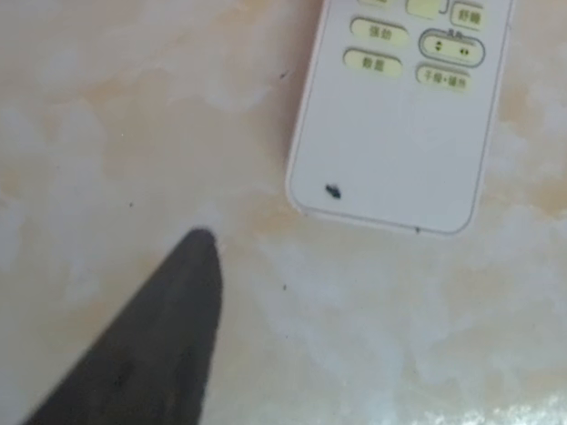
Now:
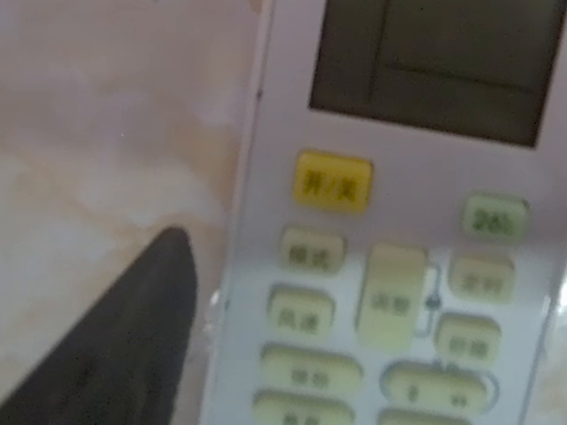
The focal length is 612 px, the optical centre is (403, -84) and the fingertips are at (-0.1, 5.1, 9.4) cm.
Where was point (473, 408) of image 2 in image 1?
[472, 58]
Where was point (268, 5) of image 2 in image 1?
out of view
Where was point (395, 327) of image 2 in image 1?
[429, 1]
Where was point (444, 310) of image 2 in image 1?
out of view
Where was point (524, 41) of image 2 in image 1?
out of view
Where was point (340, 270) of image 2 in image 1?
out of view
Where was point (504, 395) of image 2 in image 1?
[488, 56]
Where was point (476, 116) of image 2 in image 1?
out of view
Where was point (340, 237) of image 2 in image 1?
out of view
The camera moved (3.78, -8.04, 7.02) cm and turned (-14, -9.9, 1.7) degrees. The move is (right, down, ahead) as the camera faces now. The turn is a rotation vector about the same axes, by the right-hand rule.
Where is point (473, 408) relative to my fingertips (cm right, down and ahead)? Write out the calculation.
Match in image 1: (472, 58)
Lens distortion: small
Without the rotation = (472, 58) rotated by (14, 9.9, -1.7) degrees = (582, -96)
Shift in y = -96 − 408 = -504 px
Pixels from centre = -96 − (-84) = -12 px
Depth = (focal length × move down − pixels from centre × move ahead) ÷ shift = (612 × (-8.04) − (-12) × 7.02) ÷ (-504) = (-4920.48 − (-84.24)) ÷ (-504) = -4836.24 ÷ (-504) = 9.6 cm
Right of the camera ≈ 1.1 cm
Down from the camera ≈ 7.2 cm
From the fingertips = (right, down, depth) − fingertips = (1.1, 7.2, 9.6) − (-0.1, 5.1, 9.4) = (1.2, 2.1, 0.2) cm
If I closed now, would that point be between the fingertips? no
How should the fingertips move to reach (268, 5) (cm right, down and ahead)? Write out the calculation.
Match in image 1: out of view, so can't triangulate
Depth by eye ≈ 9.0 cm
Right of the camera = (x − centre x) × depth ÷ focal length = (268 − 403) × 9.0 ÷ 612 = -2.0 cm
Down from the camera = (y − centre y) × depth ÷ focal length = (5 − (-84)) × 9.0 ÷ 612 = 1.3 cm
From the fingertips = (right, down, depth) − fingertips = (-2.0, 1.3, 9.0) − (-0.1, 5.1, 9.4) = (-1.9, -3.8, -0.4) cm
If I closed now, would that point be between the fingertips? no
